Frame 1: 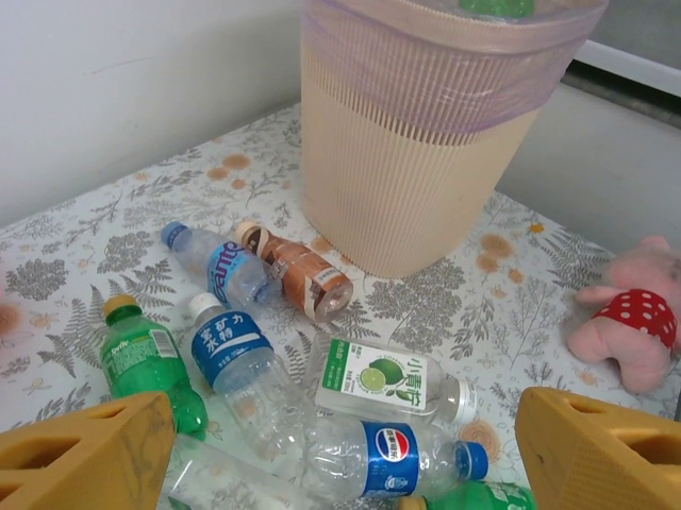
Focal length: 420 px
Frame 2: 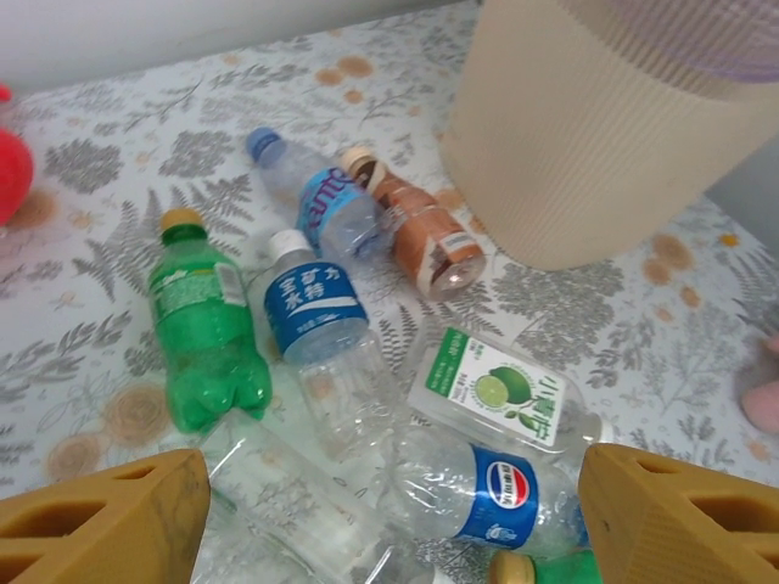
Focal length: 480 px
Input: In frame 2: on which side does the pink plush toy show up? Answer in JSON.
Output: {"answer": "right"}
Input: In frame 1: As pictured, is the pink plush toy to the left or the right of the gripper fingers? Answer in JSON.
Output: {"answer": "right"}
